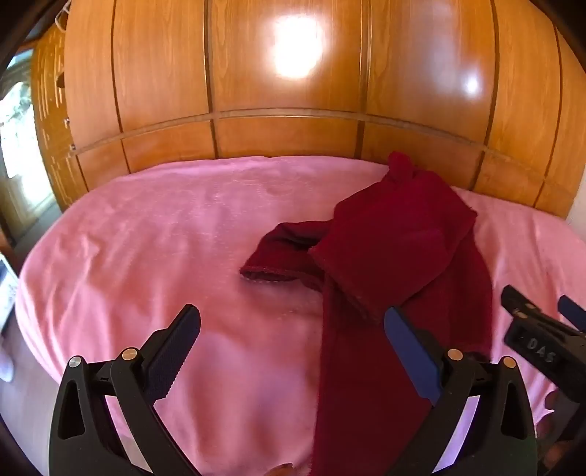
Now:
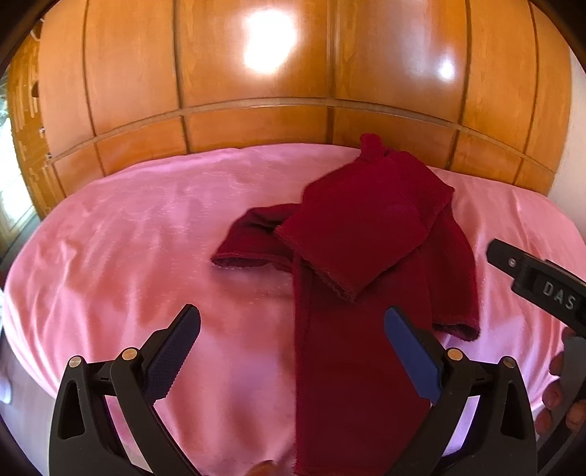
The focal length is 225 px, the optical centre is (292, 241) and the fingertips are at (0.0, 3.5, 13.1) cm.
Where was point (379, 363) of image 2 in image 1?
[396, 383]
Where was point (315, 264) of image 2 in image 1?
[344, 285]
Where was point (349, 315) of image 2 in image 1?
[374, 337]
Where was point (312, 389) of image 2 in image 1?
[335, 405]
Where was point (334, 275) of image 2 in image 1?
[361, 297]
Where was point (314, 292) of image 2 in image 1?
[341, 313]
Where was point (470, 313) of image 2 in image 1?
[484, 341]
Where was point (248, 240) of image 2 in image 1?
[278, 254]
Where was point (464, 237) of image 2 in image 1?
[483, 263]
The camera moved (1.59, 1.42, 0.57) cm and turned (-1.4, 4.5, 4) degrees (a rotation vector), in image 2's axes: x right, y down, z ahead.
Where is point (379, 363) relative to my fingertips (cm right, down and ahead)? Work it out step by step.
Match in image 1: (396, 383)
Lens distortion: too large to triangulate
Estimated depth: about 14.8 cm
Right of the camera: about 6.7 cm
Down from the camera: about 9.5 cm
From the fingertips = (right, down, depth) - fingertips = (6.7, 9.5, 14.8) - (0.0, 3.5, 13.1) = (6.7, 6.0, 1.7) cm
Between the fingers? no
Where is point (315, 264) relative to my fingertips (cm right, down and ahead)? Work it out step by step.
Match in image 1: (344, 285)
Lens distortion: too large to triangulate
Estimated depth: about 17.2 cm
Right of the camera = (x - centre x) * depth / focal length = (315 - 292) * 17.2 / 225 = 1.8 cm
Down from the camera = (y - centre y) * depth / focal length = (264 - 241) * 17.2 / 225 = 1.8 cm
From the fingertips = (right, down, depth) - fingertips = (1.8, 1.8, 17.2) - (0.0, 3.5, 13.1) = (1.8, -1.7, 4.1) cm
Between the fingers? no
